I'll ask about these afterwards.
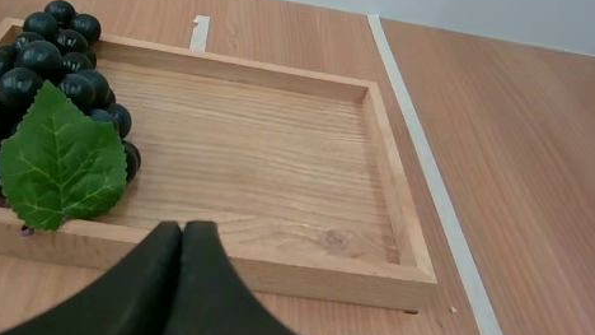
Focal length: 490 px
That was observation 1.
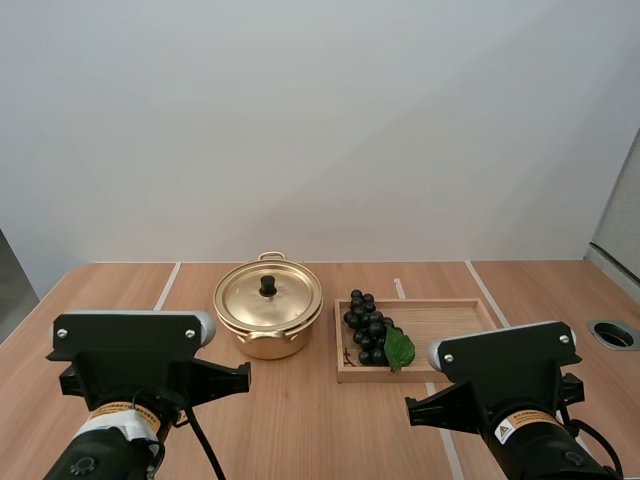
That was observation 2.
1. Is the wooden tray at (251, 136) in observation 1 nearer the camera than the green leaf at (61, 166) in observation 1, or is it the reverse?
green leaf
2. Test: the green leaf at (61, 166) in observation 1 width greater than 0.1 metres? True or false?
false
